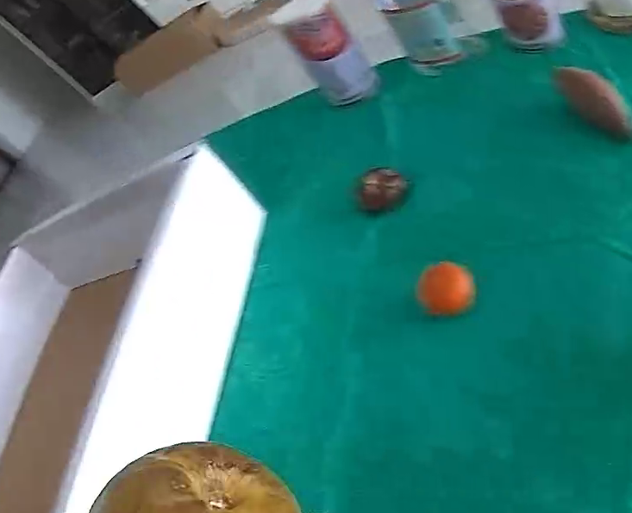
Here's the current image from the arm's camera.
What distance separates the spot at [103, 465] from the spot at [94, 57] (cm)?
344.4 cm.
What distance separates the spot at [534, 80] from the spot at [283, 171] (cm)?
26.6 cm.
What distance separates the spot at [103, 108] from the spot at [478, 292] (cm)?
347.3 cm.
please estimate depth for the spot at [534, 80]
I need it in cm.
44.3 cm.
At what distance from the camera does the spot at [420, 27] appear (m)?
0.486 m.
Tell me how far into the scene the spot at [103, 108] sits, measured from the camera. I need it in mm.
3298 mm.
